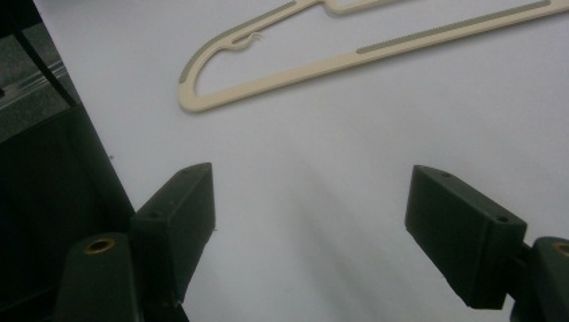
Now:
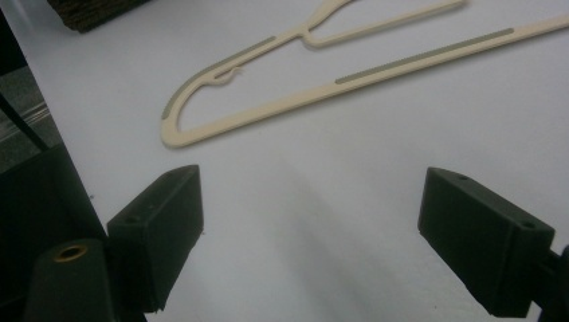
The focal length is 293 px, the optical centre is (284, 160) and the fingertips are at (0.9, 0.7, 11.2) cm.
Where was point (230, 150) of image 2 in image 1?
[246, 118]
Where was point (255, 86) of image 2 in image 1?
[274, 53]
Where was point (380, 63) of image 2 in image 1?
[403, 34]
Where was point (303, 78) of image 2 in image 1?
[324, 46]
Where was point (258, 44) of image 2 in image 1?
[279, 9]
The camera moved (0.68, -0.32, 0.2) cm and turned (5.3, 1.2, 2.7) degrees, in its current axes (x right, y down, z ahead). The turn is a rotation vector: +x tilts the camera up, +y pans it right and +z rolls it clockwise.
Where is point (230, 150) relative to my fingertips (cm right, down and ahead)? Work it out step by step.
In image 1: (246, 118)
Lens distortion: small
Without the rotation = (246, 118) rotated by (-5.3, -1.2, -2.7) degrees = (239, 147)
Shift in x = 239 − 230 = 9 px, too small to triangulate
Estimated depth ≈ 20.6 cm
Right of the camera = (x − centre x) × depth ÷ focal length = (230 − 284) × 20.6 ÷ 293 = -3.8 cm
Down from the camera = (y − centre y) × depth ÷ focal length = (150 − 160) × 20.6 ÷ 293 = -0.7 cm
From the fingertips = (right, down, depth) − fingertips = (-3.8, -0.7, 20.6) − (0.9, 0.7, 11.2) = (-4.7, -1.4, 9.4) cm
Between the fingers? no
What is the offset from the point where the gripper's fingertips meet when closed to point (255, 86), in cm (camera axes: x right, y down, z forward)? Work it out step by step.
In image 1: (274, 53)
Lens distortion: small
Without the rotation = (274, 53) rotated by (-5.3, -1.2, -2.7) degrees = (264, 83)
Shift in x = 264 − 255 = 9 px, too small to triangulate
Estimated depth ≈ 23.5 cm
Right of the camera = (x − centre x) × depth ÷ focal length = (255 − 284) × 23.5 ÷ 293 = -2.3 cm
Down from the camera = (y − centre y) × depth ÷ focal length = (86 − 160) × 23.5 ÷ 293 = -5.9 cm
From the fingertips = (right, down, depth) − fingertips = (-2.3, -5.9, 23.5) − (0.9, 0.7, 11.2) = (-3.2, -6.6, 12.3) cm
Between the fingers? no
